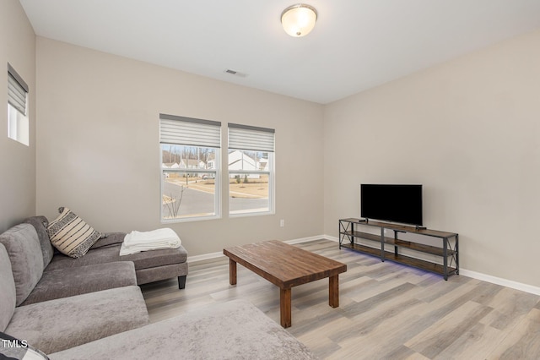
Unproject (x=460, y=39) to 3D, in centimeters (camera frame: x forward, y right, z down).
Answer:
(286, 212, -157)

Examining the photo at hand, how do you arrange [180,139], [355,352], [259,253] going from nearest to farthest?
1. [355,352]
2. [259,253]
3. [180,139]

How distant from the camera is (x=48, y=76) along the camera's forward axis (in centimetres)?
293

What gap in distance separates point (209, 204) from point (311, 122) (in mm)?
2578

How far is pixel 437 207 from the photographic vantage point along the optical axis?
11.5 feet

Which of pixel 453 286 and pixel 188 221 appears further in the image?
pixel 188 221

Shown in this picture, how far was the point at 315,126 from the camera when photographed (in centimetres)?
515

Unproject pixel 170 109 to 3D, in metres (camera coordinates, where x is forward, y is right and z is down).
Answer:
(3.66, -1.41, -1.00)

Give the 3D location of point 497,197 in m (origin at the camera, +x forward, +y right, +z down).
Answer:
(2.97, 2.64, 0.20)

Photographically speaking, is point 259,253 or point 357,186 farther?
point 357,186

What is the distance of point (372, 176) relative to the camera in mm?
4352

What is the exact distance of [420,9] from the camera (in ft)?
7.79

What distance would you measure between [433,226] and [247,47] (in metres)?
3.40

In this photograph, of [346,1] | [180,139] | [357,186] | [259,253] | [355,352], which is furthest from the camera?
[357,186]

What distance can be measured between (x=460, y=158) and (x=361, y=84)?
6.02ft

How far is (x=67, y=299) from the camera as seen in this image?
5.37 ft

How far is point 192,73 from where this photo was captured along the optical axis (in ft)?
12.5

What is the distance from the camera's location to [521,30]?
272cm

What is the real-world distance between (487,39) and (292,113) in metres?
2.83

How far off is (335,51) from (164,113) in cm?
242

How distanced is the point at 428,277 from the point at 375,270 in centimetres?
60

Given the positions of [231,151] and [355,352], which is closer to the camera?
[355,352]

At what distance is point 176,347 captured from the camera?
1.10 m
